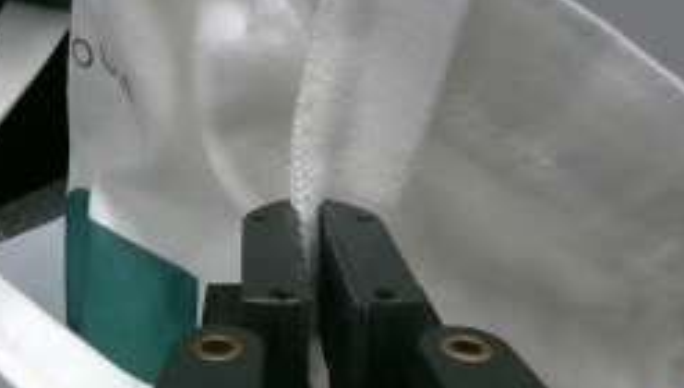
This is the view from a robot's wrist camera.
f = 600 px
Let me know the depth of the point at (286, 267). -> about 3.3 inches
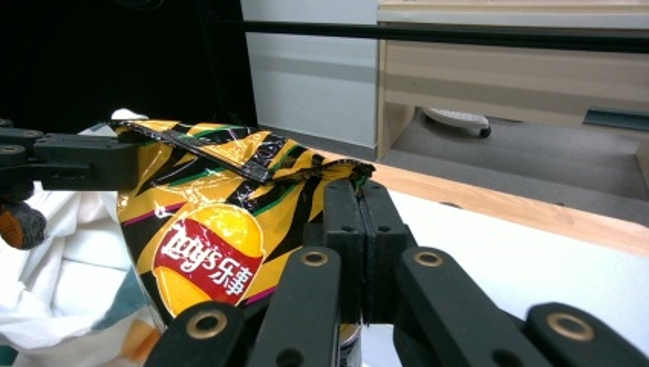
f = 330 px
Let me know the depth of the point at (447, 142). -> about 72.9 inches
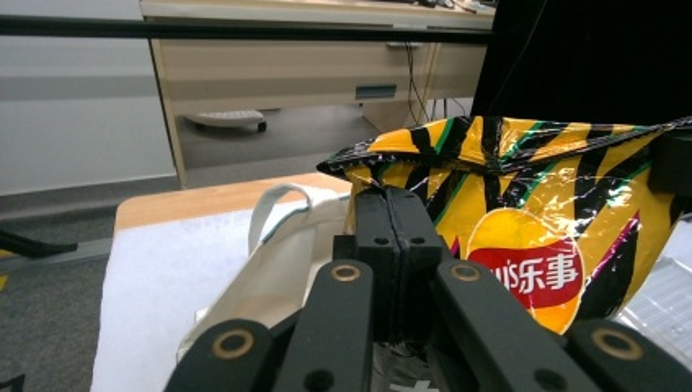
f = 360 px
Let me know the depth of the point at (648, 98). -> about 47.0 inches
